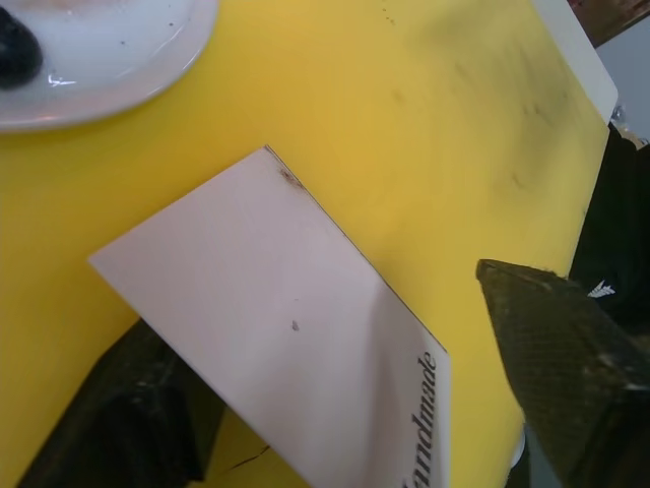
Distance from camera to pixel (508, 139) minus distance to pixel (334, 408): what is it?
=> Roughly 4.9 inches.
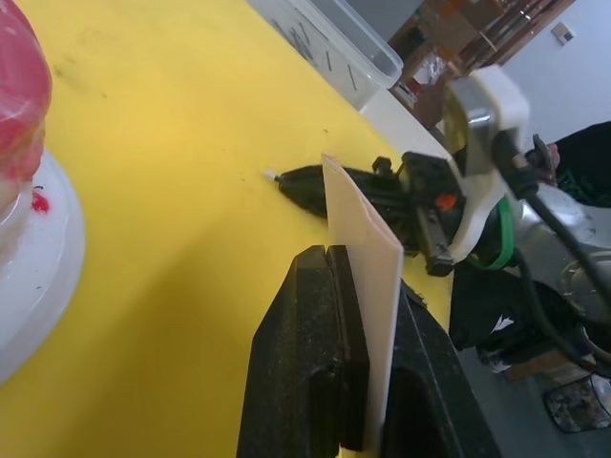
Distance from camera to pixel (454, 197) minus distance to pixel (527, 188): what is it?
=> Roughly 2.4 inches.
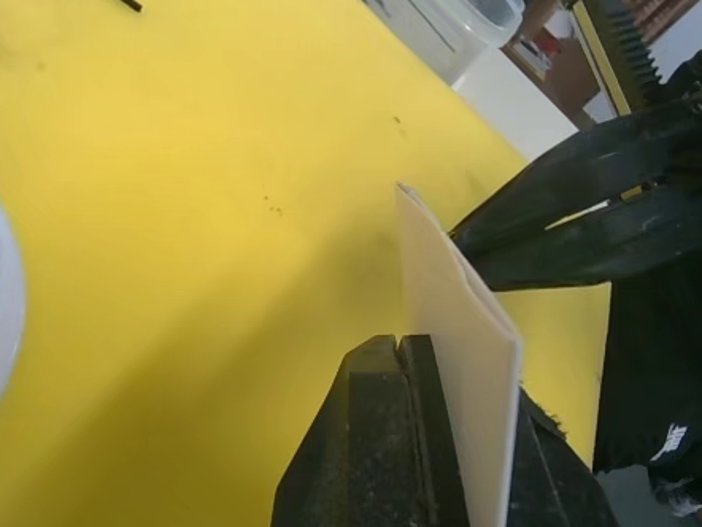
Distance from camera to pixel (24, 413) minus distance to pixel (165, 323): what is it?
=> Roughly -1.2 inches.
